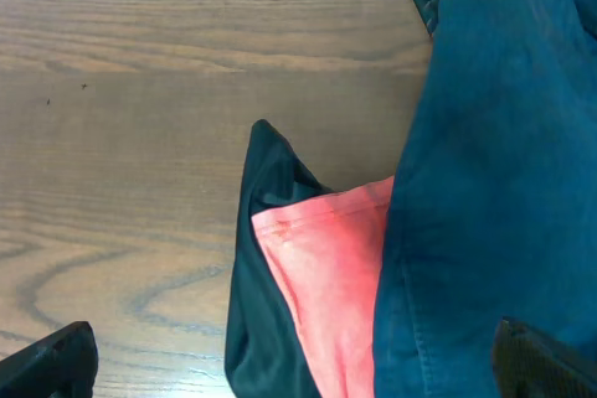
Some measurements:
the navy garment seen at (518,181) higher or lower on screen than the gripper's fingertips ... Higher.
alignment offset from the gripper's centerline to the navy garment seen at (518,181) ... Right 15.6 cm and down 2.9 cm.
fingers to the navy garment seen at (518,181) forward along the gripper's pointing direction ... 18.9 cm.
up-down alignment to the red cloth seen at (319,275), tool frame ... Down 10.4 cm.
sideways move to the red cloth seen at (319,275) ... Right 2.1 cm.
